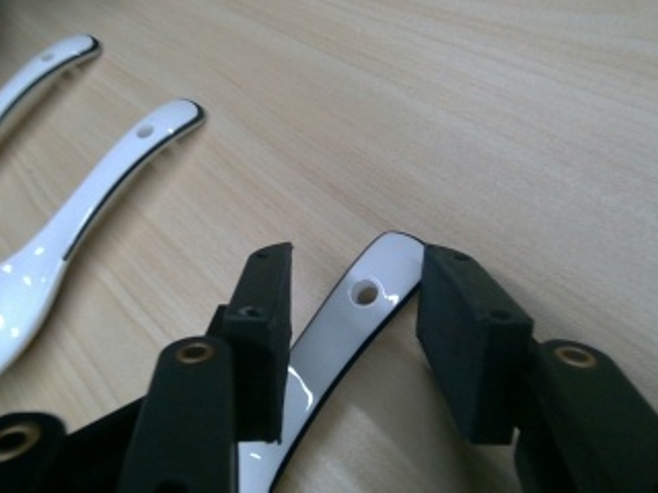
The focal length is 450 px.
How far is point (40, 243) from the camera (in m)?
0.15
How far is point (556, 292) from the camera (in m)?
0.10
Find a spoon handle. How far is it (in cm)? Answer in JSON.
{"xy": [177, 118], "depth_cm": 15.5}
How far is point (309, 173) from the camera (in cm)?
13.6
